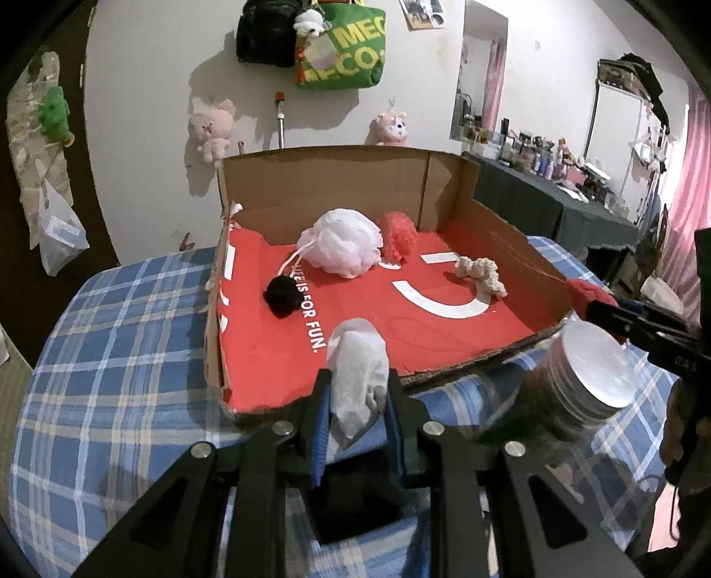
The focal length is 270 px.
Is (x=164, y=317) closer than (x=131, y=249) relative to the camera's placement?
Yes

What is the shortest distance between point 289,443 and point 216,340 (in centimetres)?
12.6

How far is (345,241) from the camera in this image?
11.31 inches

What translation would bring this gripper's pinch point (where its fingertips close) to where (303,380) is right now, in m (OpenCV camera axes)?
(-0.043, 0.024, 0.085)

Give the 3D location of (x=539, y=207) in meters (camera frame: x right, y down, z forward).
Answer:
(0.694, -0.384, 0.810)

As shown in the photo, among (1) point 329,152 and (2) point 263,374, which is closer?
(2) point 263,374

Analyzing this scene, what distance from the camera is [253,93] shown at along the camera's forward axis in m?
0.769

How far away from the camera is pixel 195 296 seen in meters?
0.287

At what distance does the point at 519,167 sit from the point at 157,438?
5.035 ft

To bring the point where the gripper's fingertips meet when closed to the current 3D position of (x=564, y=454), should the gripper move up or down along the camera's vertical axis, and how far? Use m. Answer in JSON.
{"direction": "down", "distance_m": 0.049}

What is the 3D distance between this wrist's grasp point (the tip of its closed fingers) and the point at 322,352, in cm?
11.3

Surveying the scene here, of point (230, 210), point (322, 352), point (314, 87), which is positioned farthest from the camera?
point (314, 87)

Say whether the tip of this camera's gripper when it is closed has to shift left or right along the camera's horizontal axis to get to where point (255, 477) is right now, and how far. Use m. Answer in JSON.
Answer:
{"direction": "left", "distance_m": 0.025}

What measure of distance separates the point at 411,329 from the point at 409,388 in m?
0.073

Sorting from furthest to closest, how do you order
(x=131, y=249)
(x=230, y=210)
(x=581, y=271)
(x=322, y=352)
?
1. (x=131, y=249)
2. (x=581, y=271)
3. (x=230, y=210)
4. (x=322, y=352)

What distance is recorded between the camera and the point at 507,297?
31.5cm

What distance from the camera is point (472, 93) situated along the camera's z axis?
94.1cm

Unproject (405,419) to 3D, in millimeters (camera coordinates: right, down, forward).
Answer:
(16, 36, 82)

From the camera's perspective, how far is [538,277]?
0.922 feet

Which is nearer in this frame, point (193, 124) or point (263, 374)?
point (263, 374)

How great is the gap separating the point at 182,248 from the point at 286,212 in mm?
1093

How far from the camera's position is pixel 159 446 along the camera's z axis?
156 millimetres

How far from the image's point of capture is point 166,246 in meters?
1.091

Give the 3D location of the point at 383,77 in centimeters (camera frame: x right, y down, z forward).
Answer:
(11.6, -98.5, 84.7)

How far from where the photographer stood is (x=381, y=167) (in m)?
0.336

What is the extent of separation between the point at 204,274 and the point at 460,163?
0.406 metres

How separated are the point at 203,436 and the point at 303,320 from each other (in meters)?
0.146
